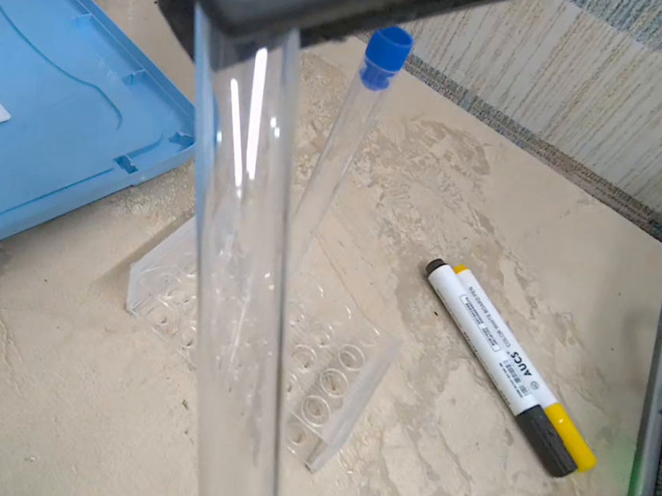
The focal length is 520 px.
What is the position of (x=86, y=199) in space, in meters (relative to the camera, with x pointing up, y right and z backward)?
(0.028, -0.149, -0.298)

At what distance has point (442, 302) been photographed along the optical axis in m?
0.375

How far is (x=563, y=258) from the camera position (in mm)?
459

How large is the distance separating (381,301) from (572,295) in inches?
6.66

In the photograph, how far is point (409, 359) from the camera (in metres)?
0.333

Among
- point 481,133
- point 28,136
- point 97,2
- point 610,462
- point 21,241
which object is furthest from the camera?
point 481,133

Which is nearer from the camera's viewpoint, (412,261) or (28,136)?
(28,136)

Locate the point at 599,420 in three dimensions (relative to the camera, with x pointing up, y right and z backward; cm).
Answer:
(-10.6, 16.9, -36.3)

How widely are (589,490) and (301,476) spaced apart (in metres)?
0.180

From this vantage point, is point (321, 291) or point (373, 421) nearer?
point (373, 421)

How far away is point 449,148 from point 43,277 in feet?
1.196

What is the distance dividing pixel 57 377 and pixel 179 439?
0.067 metres

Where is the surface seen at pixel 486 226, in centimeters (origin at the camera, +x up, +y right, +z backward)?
(1.5, 12.0, -44.9)

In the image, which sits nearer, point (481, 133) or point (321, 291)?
point (321, 291)

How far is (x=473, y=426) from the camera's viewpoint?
0.320 m

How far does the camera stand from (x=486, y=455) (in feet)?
1.020

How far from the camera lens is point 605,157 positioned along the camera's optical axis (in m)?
0.577

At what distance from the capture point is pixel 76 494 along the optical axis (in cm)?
21.0

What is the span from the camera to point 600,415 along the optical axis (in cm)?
36.6

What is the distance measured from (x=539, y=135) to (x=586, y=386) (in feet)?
0.971

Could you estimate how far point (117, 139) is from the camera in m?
0.344

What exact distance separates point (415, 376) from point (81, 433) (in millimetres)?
195

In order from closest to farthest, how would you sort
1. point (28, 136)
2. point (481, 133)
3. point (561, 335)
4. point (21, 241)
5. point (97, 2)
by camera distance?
point (21, 241) < point (28, 136) < point (561, 335) < point (97, 2) < point (481, 133)
